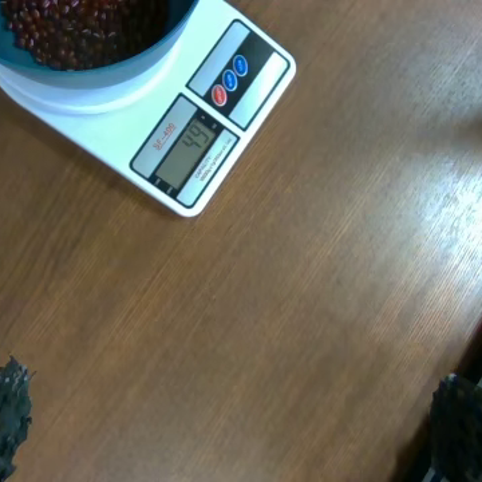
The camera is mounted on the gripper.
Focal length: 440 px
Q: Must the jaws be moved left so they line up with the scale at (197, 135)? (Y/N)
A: Y
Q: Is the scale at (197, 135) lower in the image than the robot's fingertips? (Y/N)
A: N.
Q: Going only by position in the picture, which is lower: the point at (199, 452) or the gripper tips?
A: The point at (199, 452).
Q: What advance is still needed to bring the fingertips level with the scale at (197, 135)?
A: 25.5cm.
